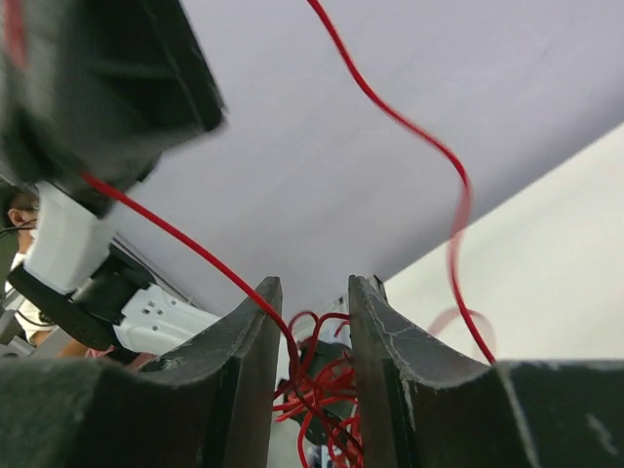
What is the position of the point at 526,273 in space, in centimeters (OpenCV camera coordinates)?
(26.4, 4.8, 51.0)

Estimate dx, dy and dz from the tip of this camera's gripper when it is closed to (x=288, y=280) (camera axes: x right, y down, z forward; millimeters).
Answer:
(-43, 66, 611)

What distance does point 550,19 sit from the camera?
56.7cm

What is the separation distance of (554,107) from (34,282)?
0.704 meters

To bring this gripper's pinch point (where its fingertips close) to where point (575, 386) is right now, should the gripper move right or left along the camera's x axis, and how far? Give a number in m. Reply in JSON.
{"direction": "right", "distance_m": 0.020}

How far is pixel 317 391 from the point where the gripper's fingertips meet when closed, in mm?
285

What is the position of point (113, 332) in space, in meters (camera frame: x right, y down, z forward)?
(-0.209, 0.104, 0.444)

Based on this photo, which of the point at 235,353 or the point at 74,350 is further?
the point at 74,350

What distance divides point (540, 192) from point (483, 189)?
0.316 ft

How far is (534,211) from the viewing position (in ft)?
1.900

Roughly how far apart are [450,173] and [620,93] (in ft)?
0.865

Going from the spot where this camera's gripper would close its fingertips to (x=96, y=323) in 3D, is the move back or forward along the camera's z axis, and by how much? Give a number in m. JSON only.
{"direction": "forward", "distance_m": 0.287}

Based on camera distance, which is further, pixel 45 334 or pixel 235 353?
pixel 45 334

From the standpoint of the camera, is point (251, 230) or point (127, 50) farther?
point (251, 230)

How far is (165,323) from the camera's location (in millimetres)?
449

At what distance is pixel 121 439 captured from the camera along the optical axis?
0.124ft

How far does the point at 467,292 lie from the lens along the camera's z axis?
559 mm

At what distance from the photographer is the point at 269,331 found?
10.9 cm

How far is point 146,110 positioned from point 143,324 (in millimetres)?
359

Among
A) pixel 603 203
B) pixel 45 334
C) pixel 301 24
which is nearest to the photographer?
pixel 603 203

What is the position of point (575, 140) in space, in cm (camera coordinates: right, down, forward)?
(40.6, -14.3, 63.9)

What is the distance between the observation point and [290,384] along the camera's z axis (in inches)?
16.07

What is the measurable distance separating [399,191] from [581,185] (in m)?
0.253

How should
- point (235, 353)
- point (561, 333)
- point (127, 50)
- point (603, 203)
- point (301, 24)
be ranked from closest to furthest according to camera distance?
point (235, 353), point (127, 50), point (561, 333), point (603, 203), point (301, 24)

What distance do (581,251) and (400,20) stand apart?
0.375m

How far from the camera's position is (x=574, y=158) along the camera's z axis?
602 millimetres

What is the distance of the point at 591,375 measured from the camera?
0.033m
